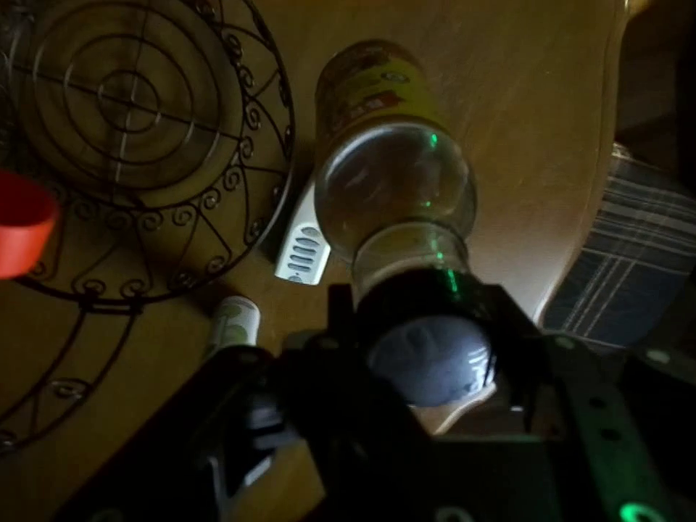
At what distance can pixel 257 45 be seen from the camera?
0.459 m

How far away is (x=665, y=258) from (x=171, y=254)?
0.848 m

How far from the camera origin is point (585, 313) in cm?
100.6

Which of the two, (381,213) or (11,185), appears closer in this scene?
(381,213)

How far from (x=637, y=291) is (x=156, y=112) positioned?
2.902ft

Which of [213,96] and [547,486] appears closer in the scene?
[547,486]

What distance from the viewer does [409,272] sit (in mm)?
150

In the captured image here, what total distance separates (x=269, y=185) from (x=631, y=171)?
0.646 meters

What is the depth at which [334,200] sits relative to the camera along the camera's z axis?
0.197 m

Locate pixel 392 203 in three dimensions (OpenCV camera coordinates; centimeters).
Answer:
(1.5, -2.0, 18.3)

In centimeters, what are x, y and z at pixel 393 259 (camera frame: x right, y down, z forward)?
(1.3, 0.0, 16.1)

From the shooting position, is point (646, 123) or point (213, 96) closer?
point (213, 96)

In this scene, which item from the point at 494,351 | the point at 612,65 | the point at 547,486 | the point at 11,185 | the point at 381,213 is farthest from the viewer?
the point at 612,65

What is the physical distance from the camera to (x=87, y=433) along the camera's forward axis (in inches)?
26.42

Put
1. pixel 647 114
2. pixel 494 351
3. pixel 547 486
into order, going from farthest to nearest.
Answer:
pixel 647 114, pixel 494 351, pixel 547 486

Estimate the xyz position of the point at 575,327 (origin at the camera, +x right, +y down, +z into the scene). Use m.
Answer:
(0.421, 0.124, 1.019)

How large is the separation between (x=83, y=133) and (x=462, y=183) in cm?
41.1

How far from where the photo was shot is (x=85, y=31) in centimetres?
43.6

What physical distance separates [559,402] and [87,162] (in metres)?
0.498

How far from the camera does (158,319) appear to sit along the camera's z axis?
1.945 feet

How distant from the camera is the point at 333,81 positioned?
0.807 feet

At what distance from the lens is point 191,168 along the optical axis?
0.501 meters

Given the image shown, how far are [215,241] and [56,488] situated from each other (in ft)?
1.559
